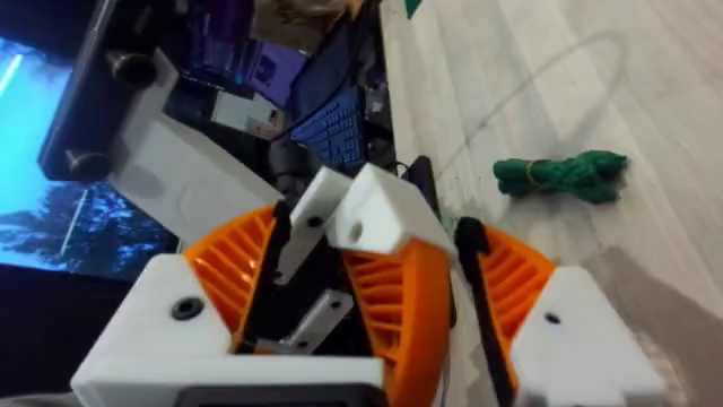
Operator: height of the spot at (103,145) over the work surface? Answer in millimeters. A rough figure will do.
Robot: 286
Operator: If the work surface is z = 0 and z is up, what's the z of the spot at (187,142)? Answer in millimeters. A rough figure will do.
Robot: 244
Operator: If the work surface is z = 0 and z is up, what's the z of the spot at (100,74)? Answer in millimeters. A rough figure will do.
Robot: 292
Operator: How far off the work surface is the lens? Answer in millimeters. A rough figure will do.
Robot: 234
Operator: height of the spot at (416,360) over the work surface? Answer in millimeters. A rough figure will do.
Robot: 165
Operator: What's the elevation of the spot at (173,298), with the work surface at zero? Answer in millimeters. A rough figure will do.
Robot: 232
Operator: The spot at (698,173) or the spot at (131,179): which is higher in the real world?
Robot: spot at (131,179)
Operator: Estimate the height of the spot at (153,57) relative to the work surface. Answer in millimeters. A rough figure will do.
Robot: 270
